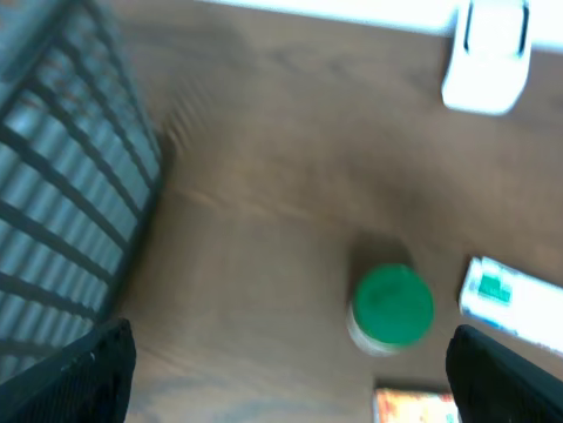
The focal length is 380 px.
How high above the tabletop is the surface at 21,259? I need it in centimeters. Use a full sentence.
Relative to the tabletop, the height of the surface at 21,259 is 18.2 centimeters.
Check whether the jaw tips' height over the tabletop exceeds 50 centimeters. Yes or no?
no
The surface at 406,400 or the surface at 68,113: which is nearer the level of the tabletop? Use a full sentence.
Of the surface at 406,400 and the surface at 68,113, the surface at 406,400 is lower.
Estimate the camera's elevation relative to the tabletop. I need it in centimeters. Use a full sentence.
The camera is 40.6 centimeters above the tabletop.
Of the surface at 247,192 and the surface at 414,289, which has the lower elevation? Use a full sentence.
The one that's lower is the surface at 247,192.
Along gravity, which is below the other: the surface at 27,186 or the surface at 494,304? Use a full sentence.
Of the surface at 27,186 and the surface at 494,304, the surface at 494,304 is lower.
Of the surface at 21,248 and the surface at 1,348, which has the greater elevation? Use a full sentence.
Of the surface at 21,248 and the surface at 1,348, the surface at 21,248 is higher.
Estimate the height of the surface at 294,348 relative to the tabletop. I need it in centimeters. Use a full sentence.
Relative to the tabletop, the height of the surface at 294,348 is 0.0 centimeters.
